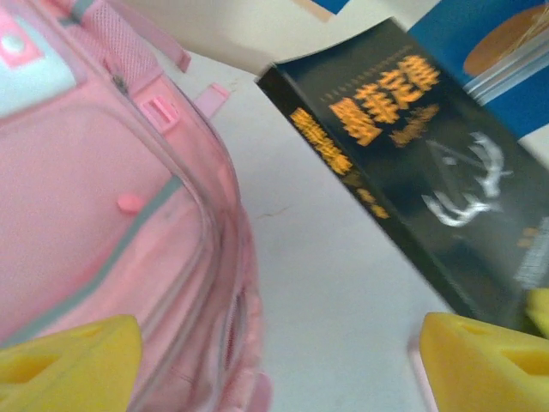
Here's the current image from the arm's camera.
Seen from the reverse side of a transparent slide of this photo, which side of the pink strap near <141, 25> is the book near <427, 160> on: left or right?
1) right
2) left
2
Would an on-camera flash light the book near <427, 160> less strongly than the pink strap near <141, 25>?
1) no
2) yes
1
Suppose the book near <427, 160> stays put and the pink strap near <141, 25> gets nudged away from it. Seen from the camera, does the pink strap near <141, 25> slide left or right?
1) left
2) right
1
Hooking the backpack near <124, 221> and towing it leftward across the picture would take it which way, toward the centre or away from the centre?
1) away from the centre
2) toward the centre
1
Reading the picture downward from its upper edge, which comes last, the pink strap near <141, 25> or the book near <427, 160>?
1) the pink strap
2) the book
2
